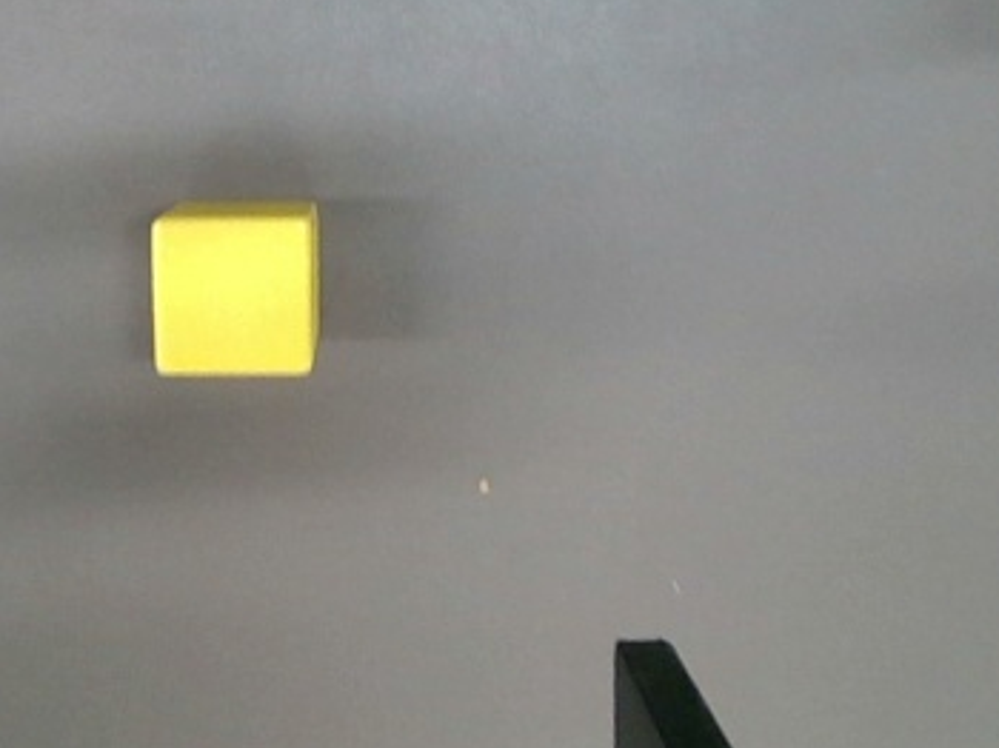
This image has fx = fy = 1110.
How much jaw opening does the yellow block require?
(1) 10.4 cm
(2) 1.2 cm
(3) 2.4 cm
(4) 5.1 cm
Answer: 4
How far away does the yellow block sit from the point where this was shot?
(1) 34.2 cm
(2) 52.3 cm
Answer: 1
